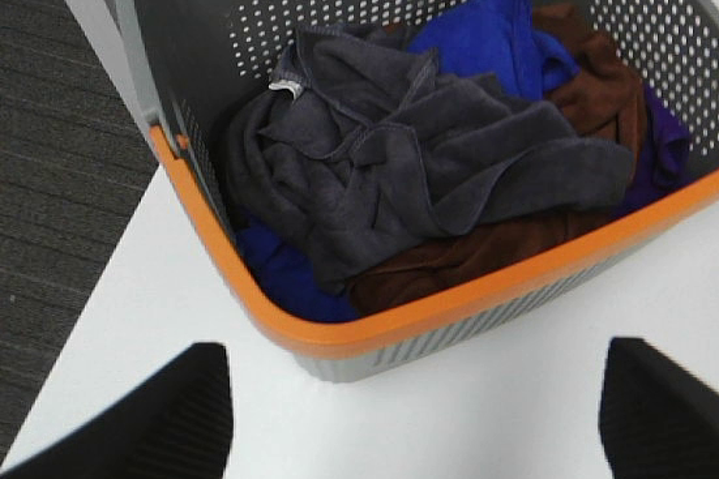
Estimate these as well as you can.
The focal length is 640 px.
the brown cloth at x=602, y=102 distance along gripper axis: 37.5 cm
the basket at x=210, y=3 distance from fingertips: 36.8 cm
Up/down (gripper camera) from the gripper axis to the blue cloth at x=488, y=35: up
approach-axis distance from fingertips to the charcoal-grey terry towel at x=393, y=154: 28.7 cm
